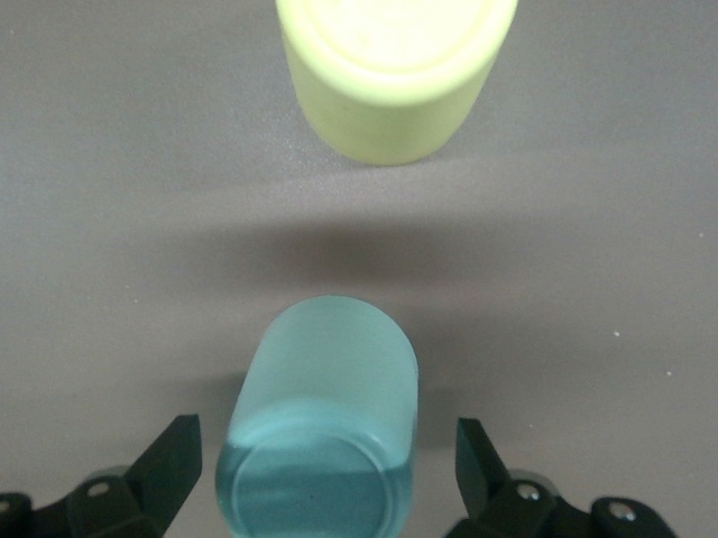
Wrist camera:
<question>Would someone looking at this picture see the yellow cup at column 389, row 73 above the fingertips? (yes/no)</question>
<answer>yes</answer>
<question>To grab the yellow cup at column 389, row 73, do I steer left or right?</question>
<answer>right</answer>
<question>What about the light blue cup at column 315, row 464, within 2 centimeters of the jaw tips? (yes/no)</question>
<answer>no</answer>
